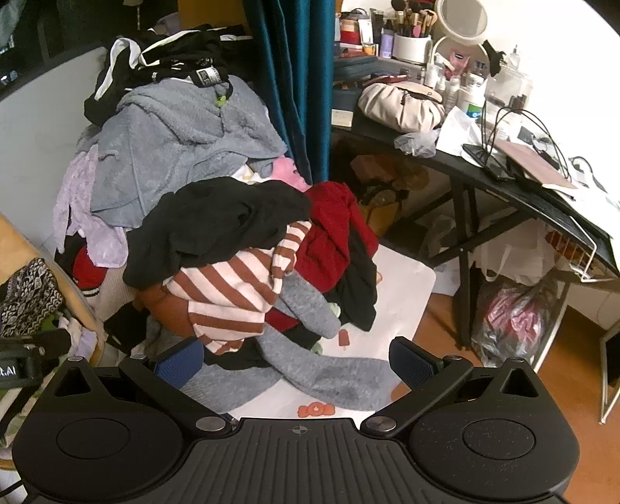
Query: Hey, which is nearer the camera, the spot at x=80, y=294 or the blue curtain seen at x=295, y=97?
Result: spot at x=80, y=294
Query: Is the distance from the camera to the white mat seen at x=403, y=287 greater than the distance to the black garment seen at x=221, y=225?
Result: Yes.
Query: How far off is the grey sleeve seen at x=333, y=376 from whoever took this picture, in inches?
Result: 18.0
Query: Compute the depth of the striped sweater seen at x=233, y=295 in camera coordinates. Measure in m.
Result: 0.365
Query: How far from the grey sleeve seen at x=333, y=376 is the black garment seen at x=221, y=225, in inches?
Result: 11.8
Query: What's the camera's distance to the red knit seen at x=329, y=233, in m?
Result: 0.495
